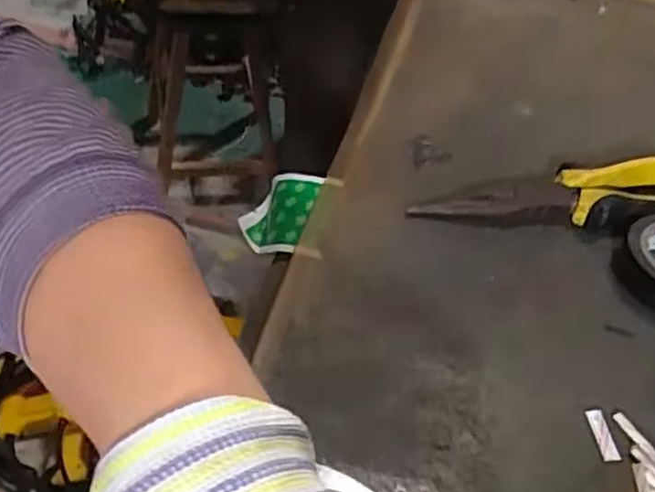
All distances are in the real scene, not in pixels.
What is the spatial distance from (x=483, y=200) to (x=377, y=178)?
6.1 centimetres

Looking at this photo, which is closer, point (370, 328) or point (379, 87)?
point (370, 328)

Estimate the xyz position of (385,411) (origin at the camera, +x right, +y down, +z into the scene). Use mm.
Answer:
(25, 74, 299)

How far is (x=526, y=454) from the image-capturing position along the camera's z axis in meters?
0.29

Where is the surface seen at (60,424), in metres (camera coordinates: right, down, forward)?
(-0.391, 0.262, 0.982)

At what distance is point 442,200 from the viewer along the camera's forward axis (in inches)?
15.25

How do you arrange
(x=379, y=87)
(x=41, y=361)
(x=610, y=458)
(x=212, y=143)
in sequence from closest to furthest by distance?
(x=41, y=361) < (x=610, y=458) < (x=379, y=87) < (x=212, y=143)

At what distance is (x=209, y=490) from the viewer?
0.14 meters

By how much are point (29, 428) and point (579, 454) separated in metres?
0.91

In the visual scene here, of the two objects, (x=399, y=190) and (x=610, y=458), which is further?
(x=399, y=190)

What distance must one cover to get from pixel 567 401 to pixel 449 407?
0.192 feet

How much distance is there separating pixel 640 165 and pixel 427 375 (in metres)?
0.20

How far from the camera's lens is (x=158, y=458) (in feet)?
0.48

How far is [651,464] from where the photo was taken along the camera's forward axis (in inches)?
11.60

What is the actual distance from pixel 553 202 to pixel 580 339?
0.285 feet

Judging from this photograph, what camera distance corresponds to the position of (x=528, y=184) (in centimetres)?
40.1

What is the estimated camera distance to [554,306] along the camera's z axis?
35.3 centimetres

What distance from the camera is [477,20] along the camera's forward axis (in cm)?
59.1

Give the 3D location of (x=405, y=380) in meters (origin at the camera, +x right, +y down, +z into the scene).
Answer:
(0.035, 0.061, 0.308)

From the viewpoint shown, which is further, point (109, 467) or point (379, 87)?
point (379, 87)

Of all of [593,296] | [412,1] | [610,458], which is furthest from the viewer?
[412,1]

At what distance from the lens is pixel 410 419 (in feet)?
0.97

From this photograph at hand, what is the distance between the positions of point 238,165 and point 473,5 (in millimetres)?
922
